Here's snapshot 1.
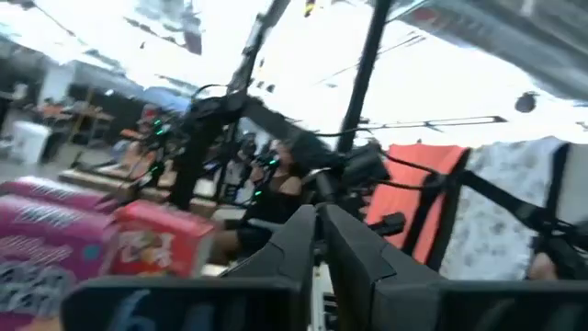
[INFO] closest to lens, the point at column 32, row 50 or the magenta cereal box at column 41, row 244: the magenta cereal box at column 41, row 244
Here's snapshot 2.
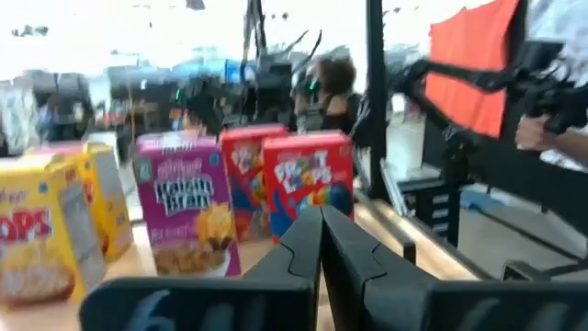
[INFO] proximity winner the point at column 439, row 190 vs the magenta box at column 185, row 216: the magenta box at column 185, row 216
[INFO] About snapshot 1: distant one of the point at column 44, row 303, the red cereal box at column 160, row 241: the red cereal box at column 160, row 241
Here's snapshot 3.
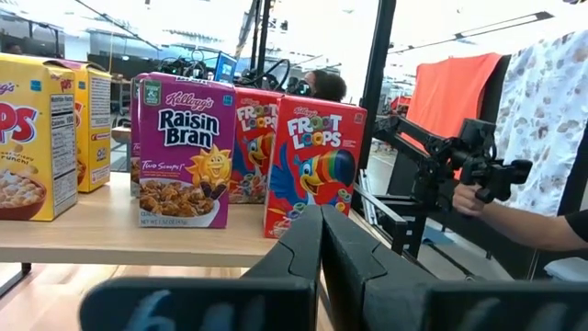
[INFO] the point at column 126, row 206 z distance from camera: 29.4cm
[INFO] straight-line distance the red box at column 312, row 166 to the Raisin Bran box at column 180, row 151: 11.2cm
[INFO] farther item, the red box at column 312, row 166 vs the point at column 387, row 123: the point at column 387, row 123
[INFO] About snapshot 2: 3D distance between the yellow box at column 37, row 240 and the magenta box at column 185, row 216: 12.5cm
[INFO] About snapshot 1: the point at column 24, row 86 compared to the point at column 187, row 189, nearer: the point at column 187, row 189
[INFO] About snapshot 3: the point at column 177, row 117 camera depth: 24.4cm
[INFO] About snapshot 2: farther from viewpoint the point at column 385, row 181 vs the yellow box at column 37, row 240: the point at column 385, row 181
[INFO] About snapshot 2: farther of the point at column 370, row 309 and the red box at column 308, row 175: the red box at column 308, row 175
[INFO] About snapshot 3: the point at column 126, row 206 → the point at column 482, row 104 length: 412.5cm
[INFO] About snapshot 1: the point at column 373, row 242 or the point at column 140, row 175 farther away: the point at column 140, row 175
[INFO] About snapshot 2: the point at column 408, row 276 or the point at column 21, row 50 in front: the point at column 408, row 276
